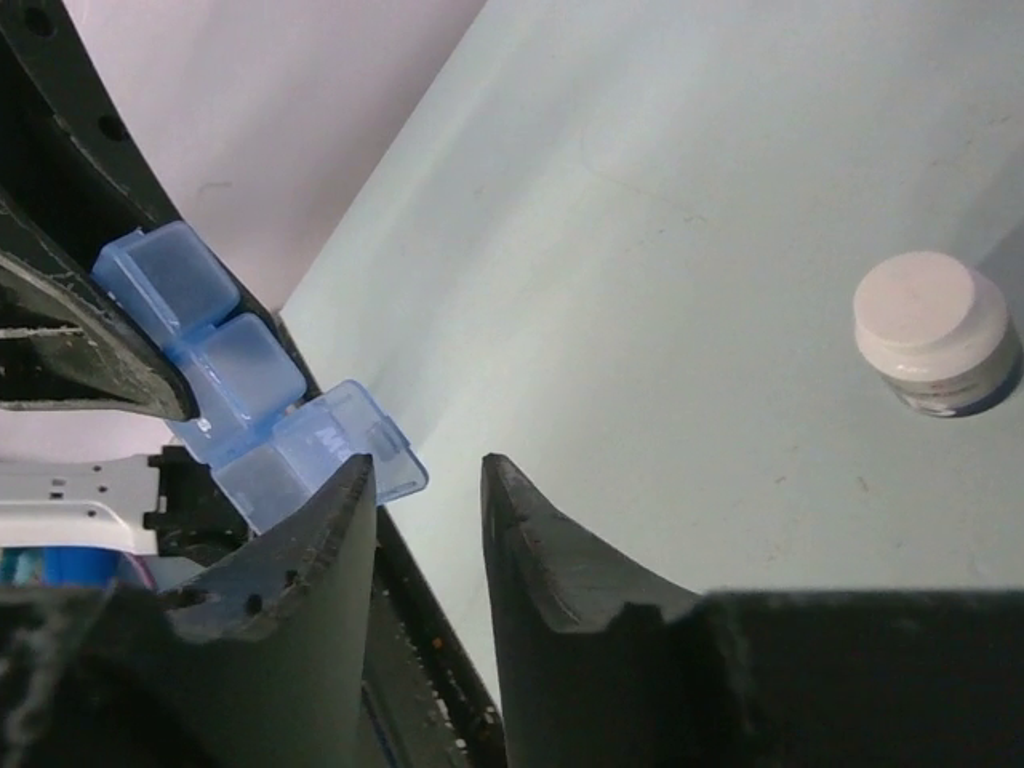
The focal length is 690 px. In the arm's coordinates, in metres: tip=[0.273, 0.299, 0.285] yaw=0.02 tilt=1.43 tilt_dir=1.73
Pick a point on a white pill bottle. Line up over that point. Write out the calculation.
White pill bottle: pixel (936, 336)
Going straight down, the gripper lands at: (817, 618)
Gap right in the picture ≈ 0.087 m
Gap up in the picture ≈ 0.077 m
Picture right, in the arm's axes = (cos(yaw), sin(yaw)) = (cos(0.02), sin(0.02)) = (1.000, 0.020)
Picture up, in the arm's axes = (-sin(yaw), cos(yaw)) = (-0.020, 1.000)
Move = gap right · picture right + gap up · picture up = 0.087 · (1.000, 0.020) + 0.077 · (-0.020, 1.000) = (0.085, 0.079) m
New position = tip + move = (0.273, 0.299) + (0.085, 0.079) = (0.358, 0.378) m
Distance to move = √(0.085² + 0.079²) = 0.116 m
Lined up already (within 0.02 m)? 0.116 ≥ 0.02, so no
